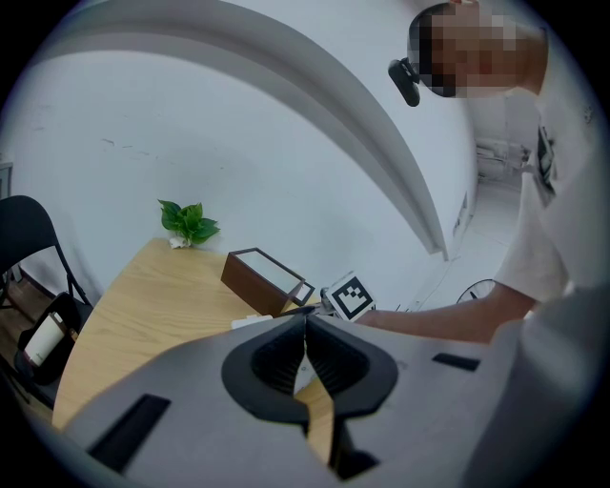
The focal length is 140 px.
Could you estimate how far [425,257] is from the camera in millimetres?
1469

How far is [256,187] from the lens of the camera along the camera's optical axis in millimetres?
477

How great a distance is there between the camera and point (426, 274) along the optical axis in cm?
175.9

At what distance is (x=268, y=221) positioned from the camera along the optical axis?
0.545 m

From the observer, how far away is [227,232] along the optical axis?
49.4 centimetres

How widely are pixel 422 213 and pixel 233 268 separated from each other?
54.00 inches

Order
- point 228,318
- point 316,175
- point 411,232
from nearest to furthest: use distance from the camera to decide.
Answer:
1. point 228,318
2. point 316,175
3. point 411,232

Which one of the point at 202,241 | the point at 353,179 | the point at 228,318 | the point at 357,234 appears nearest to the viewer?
the point at 228,318

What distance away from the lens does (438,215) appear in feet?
2.843

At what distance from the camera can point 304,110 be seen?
41.9 centimetres

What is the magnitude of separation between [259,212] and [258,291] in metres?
0.301

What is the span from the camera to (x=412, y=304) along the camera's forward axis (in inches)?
76.14

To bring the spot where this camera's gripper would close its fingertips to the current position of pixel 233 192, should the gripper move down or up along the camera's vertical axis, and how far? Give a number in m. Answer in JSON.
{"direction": "up", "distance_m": 0.233}

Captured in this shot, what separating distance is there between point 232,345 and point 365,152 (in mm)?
793

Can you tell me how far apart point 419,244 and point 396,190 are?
2.713 feet

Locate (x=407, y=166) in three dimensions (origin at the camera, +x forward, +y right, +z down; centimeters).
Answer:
(61.0, 53.6, -41.0)

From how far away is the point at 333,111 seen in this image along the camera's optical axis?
45.7cm

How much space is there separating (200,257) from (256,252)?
0.643 ft

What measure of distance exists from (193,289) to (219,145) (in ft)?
1.438

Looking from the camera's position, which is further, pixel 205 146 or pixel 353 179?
pixel 353 179

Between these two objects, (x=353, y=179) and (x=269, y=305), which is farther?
(x=353, y=179)

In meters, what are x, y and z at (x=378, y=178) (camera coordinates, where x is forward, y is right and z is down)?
(0.686, 0.394, -0.352)

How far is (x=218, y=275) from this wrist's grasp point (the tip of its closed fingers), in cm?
39.8

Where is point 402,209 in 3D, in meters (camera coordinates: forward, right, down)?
(0.881, 0.679, -0.244)

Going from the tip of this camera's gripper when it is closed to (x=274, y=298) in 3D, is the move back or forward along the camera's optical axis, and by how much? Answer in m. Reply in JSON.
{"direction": "forward", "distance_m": 0.220}

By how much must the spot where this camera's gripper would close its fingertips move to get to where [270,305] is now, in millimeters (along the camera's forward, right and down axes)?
(225, -95, 99)

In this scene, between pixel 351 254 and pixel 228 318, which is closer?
pixel 228 318
